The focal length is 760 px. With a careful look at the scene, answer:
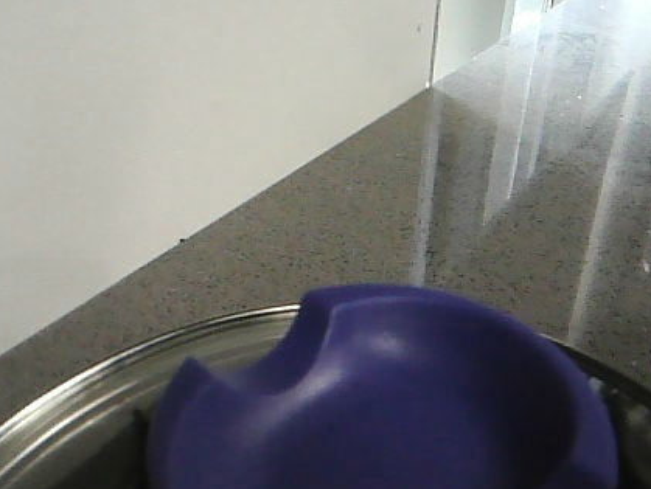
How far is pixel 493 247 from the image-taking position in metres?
0.489

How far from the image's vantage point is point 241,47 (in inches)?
18.09

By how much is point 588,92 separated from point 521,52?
0.117 m

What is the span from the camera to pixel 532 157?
60.1cm

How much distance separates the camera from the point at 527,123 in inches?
25.79

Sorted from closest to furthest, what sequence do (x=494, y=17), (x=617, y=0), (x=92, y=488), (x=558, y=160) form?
(x=92, y=488), (x=558, y=160), (x=617, y=0), (x=494, y=17)

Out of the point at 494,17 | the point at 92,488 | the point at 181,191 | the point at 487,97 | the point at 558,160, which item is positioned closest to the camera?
the point at 92,488

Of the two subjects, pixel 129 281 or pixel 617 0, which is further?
pixel 617 0

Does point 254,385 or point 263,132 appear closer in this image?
point 254,385

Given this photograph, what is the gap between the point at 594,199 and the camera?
21.52 inches

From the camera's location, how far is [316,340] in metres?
0.113

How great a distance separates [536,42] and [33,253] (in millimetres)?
637

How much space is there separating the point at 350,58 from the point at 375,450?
1.635 feet

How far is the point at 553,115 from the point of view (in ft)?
2.199

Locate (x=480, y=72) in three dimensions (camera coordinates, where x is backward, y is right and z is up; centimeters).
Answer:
(-75.5, 15.6, 17.3)

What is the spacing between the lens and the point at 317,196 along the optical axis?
533mm

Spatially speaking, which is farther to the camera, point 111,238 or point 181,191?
point 181,191

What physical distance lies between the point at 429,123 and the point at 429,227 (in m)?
0.167

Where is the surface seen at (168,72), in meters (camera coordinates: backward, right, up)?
(-0.416, -0.083, 0.092)

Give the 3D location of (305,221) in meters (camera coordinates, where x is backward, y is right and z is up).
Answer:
(-0.505, -0.013, 0.015)

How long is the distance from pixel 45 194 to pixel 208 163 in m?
0.118

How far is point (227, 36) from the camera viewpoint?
44.7 centimetres

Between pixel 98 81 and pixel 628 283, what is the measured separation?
32.2 cm
